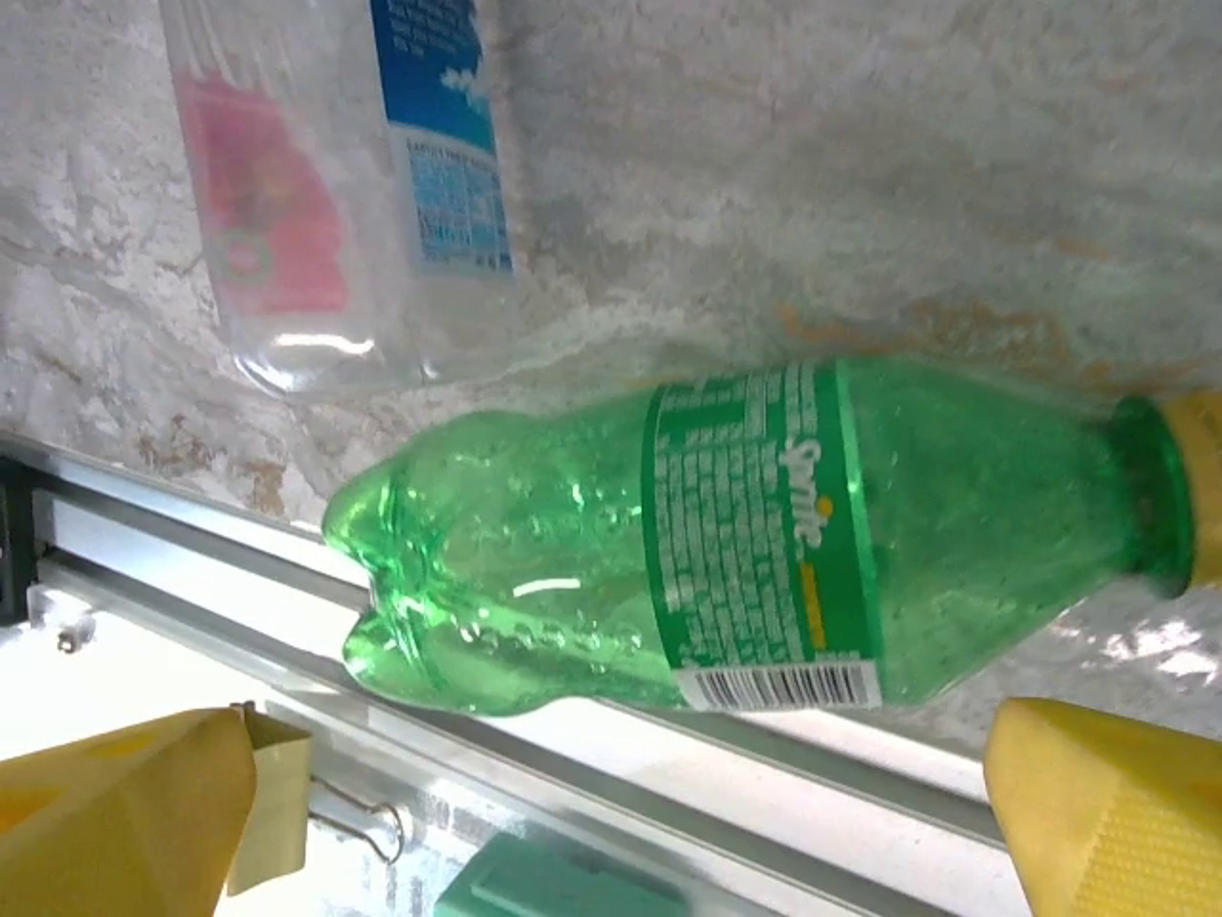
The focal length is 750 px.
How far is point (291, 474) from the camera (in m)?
0.228
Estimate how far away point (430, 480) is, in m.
0.137
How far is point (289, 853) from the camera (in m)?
0.240
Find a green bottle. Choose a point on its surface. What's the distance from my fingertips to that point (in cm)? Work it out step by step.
Where the fingertips would meet: pixel (622, 741), depth ≈ 9.3 cm
Green bottle: pixel (837, 533), depth ≈ 10.5 cm
Forward = object depth − fingertip depth = 10.5 − 9.3 = 1.2 cm
Right of the fingertips ≈ 3.1 cm
Down from the fingertips ≈ -2.5 cm
Straight-line distance = √(forward² + right² + down²) = √(1.2² + 3.1² + (-2.5)²) = 4.2 cm
